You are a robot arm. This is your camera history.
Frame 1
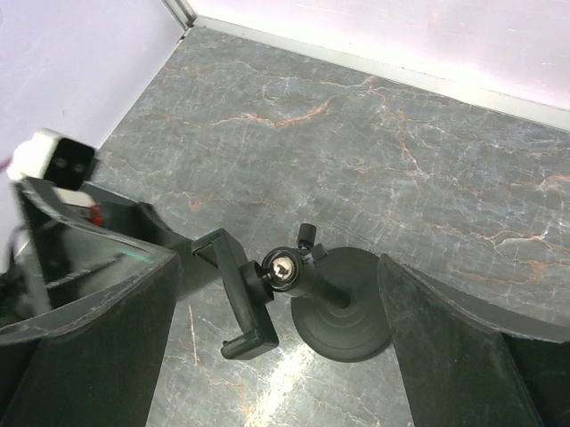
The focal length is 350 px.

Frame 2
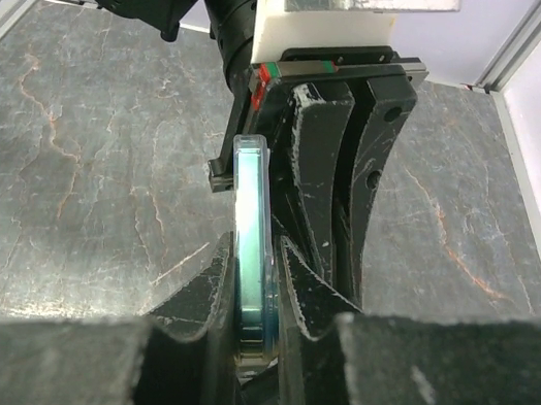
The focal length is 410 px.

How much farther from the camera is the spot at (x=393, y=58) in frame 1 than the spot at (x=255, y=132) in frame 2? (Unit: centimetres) 27.4
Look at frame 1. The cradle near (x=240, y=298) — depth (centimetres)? 18.7
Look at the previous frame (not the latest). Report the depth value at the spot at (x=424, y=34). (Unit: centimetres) 38.5
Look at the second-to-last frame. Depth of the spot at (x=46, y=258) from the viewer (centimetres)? 21.1
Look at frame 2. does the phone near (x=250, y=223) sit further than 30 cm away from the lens no
